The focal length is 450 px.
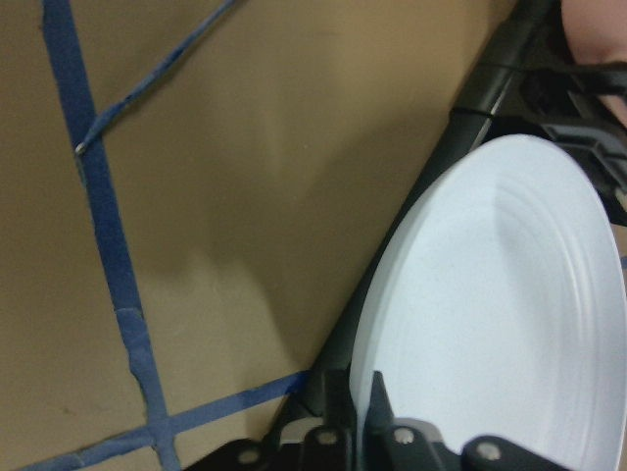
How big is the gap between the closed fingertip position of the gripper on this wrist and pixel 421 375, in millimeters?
40

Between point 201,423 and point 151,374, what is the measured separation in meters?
0.035

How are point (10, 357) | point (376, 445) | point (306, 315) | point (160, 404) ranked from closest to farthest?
point (376, 445)
point (10, 357)
point (160, 404)
point (306, 315)

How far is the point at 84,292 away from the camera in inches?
6.86

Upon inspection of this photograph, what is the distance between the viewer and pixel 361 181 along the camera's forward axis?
0.708ft

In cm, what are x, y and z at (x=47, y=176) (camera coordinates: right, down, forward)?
(-9.7, -2.1, 16.1)

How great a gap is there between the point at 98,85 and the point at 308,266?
11.3 cm

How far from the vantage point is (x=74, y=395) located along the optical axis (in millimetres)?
180

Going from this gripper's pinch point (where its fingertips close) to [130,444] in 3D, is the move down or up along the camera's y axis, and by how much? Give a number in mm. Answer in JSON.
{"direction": "down", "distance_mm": 32}

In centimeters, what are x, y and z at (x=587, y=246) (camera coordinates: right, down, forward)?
(13.6, 0.6, 22.8)

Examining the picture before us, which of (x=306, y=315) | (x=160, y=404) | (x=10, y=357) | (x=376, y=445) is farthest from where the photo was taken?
(x=306, y=315)

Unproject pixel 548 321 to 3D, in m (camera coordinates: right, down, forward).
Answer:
(0.117, 0.044, 0.231)

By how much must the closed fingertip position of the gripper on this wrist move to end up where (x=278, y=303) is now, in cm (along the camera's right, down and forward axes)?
(-3.0, -2.7, 5.0)

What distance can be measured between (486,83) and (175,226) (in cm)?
16.6

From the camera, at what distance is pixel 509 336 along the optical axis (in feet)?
0.717

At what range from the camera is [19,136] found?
156 mm

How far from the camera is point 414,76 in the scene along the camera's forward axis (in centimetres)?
21.8

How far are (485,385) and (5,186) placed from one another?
0.216 m

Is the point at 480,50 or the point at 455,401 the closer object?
the point at 455,401

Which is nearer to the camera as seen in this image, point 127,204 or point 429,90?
point 127,204

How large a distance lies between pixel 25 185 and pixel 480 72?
20.9 centimetres

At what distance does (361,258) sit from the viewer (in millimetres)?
225

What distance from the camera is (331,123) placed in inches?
8.00

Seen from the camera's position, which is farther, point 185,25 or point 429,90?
point 429,90

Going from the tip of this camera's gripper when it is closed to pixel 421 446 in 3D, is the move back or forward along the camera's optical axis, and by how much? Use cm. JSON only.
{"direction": "back", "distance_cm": 5.1}

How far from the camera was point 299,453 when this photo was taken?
4.36 inches

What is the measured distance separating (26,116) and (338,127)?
0.120 metres
